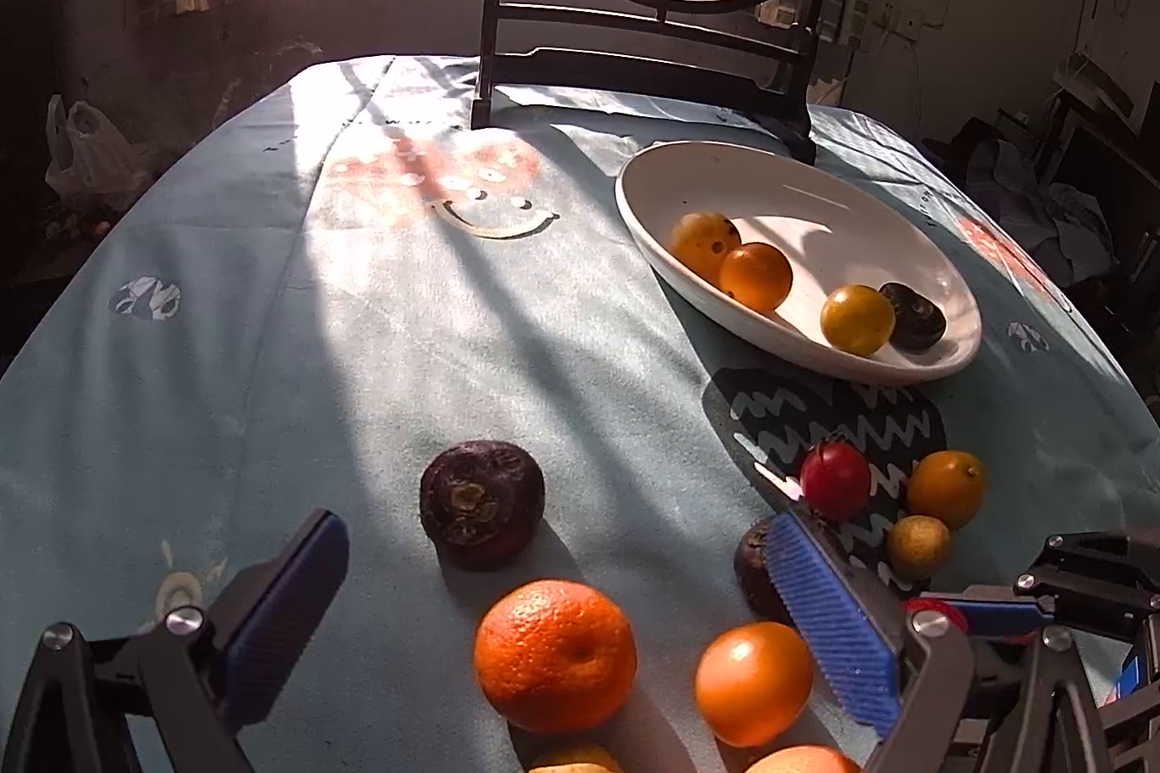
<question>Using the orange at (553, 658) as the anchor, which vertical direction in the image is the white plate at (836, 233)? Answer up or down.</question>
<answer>up</answer>
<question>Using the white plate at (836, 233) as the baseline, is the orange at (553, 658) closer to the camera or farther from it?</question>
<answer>closer</answer>
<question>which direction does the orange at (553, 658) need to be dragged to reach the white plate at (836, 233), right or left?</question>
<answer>right</answer>
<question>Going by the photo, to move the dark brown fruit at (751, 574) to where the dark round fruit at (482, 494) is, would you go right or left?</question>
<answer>left</answer>
